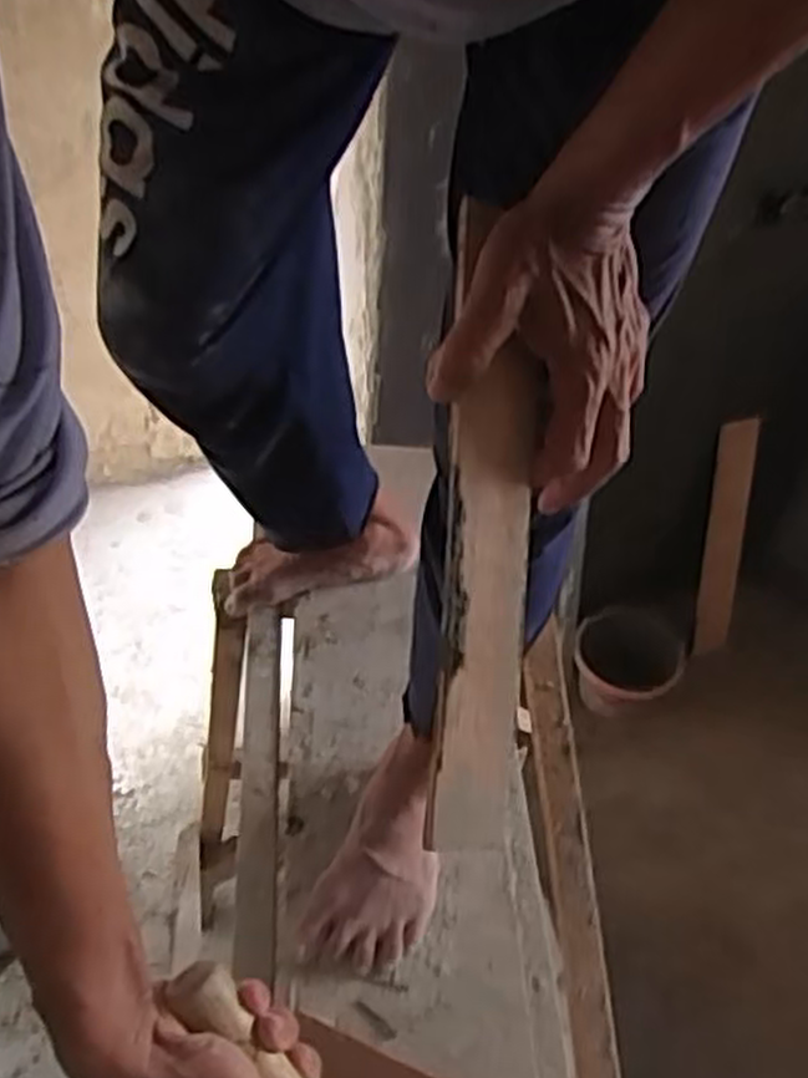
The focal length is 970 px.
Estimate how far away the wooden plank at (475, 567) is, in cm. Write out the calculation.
Opposite edges: (491, 212), (455, 854)
Real span ≈ 31.4 cm
Apparent span = √((491 − 455)² + (854 − 212)²) = 643 px
Depth = focal length × real span / apparent span = 970 × 31.4 / 643 = 47.4 cm
